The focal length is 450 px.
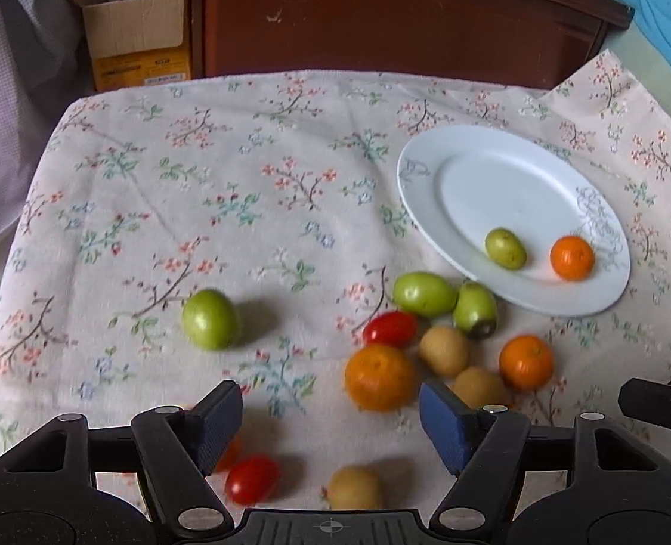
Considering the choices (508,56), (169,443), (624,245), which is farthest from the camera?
(508,56)

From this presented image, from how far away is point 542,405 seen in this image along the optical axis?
0.748 ft

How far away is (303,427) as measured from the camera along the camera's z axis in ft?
0.677

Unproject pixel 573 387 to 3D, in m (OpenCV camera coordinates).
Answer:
(0.146, 0.070, 0.238)

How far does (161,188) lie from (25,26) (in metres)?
0.303

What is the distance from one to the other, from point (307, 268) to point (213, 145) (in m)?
0.142

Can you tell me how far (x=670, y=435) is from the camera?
8.67 inches

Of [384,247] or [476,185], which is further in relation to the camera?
[476,185]

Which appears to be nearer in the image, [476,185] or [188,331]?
[188,331]

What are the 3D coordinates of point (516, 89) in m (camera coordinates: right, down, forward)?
(0.208, -0.212, 0.453)

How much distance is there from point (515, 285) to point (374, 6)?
283 mm

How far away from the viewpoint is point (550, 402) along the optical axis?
0.754 ft

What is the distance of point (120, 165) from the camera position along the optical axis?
30.5 centimetres

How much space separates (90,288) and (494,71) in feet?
1.471

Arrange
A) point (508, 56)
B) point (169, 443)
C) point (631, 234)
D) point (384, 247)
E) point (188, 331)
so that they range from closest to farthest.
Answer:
point (169, 443), point (188, 331), point (384, 247), point (631, 234), point (508, 56)

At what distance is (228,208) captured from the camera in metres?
0.293

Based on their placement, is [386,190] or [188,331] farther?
[386,190]

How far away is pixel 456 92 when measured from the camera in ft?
1.463

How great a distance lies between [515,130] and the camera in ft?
1.372

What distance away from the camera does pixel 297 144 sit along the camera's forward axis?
346 millimetres

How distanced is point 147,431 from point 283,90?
364mm

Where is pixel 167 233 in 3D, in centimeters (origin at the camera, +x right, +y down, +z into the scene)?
(-10.7, -2.5, 27.1)

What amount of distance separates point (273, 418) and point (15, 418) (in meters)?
0.136
